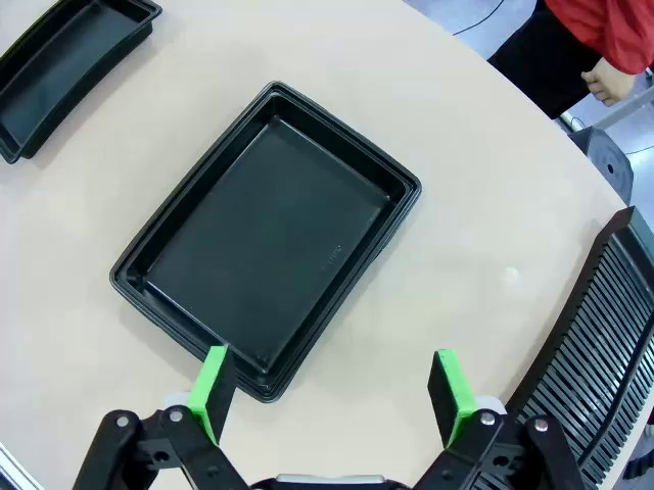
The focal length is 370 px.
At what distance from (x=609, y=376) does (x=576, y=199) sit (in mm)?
186

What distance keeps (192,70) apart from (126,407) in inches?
11.09

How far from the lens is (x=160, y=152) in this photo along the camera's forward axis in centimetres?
26.1

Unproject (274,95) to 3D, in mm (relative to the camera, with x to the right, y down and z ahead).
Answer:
(-39, -120, 253)

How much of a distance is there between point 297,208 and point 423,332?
135mm

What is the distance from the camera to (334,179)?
278 millimetres

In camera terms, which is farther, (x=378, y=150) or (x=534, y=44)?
(x=534, y=44)

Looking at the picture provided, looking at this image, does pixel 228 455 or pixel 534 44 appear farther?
pixel 534 44

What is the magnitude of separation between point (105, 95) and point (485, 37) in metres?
1.760

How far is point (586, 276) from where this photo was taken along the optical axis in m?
0.293

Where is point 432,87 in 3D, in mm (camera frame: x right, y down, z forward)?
(99, -158, 308)

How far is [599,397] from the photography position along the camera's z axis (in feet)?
0.878

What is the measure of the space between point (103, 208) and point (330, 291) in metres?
0.188

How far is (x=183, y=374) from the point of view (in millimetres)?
240

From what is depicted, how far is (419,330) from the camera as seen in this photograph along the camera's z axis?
271mm

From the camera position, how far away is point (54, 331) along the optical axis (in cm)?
22.6

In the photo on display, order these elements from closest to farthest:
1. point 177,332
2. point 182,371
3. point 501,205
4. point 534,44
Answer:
point 177,332, point 182,371, point 501,205, point 534,44

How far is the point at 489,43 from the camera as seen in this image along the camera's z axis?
4.643 feet

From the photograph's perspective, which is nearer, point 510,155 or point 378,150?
point 378,150

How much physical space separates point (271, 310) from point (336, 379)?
6.9cm

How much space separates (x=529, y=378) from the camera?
272mm

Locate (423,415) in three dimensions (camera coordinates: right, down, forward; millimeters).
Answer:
(76, 126, 261)

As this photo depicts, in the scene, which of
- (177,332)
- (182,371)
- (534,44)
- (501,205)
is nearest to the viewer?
(177,332)
